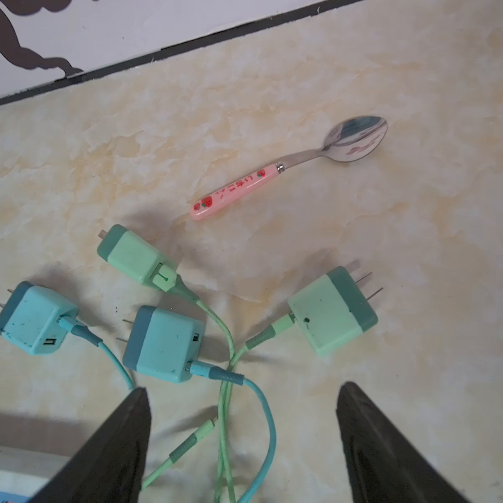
[request] Give me the fingertip distance to the little pink stick. Report lengths in inches. Number only.
[reply] 6.6
